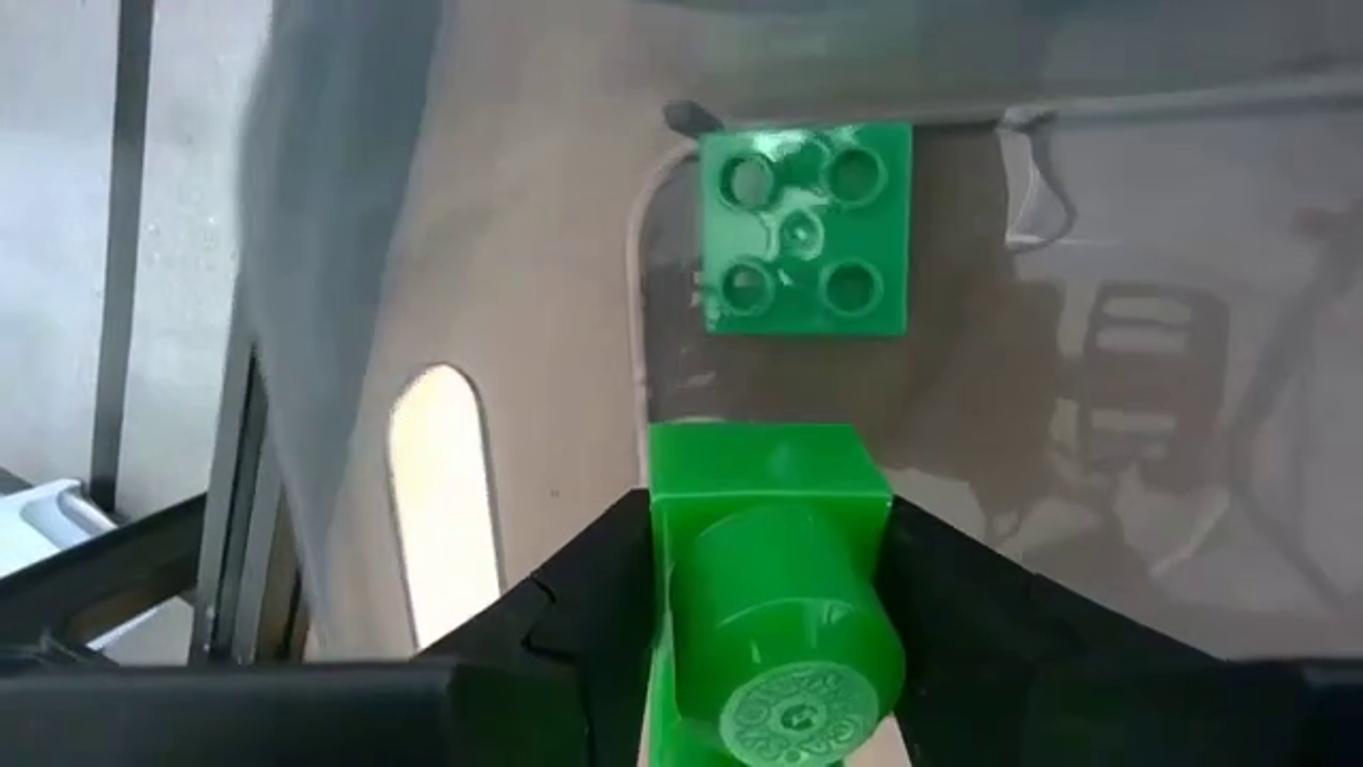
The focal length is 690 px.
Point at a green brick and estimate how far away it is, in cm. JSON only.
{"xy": [806, 188], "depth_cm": 10.4}
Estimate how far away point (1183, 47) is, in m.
0.10
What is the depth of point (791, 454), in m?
0.09
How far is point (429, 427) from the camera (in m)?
0.16
